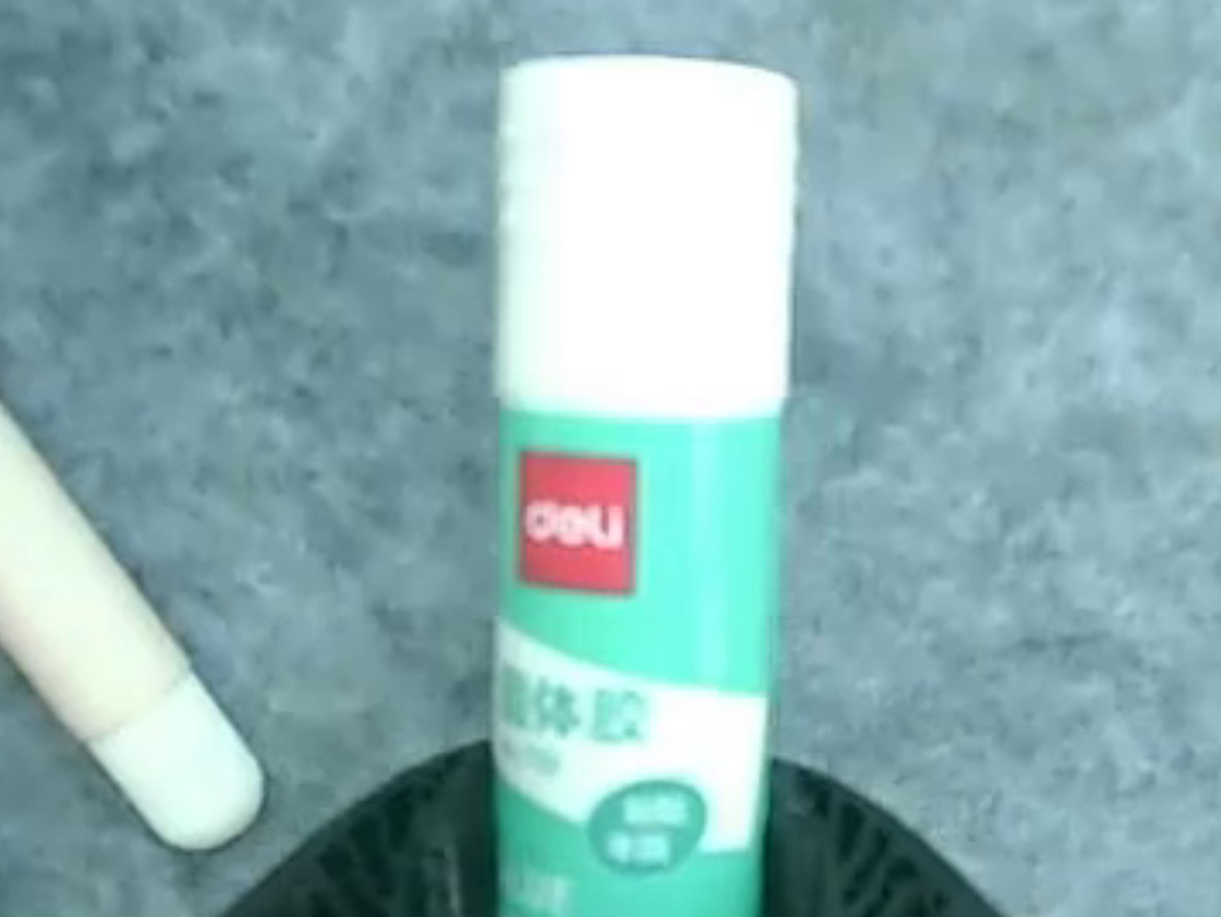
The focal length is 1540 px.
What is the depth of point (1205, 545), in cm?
14.4
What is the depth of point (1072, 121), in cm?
13.1
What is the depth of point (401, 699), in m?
0.152
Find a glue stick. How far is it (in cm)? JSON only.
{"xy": [644, 165], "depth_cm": 10.1}
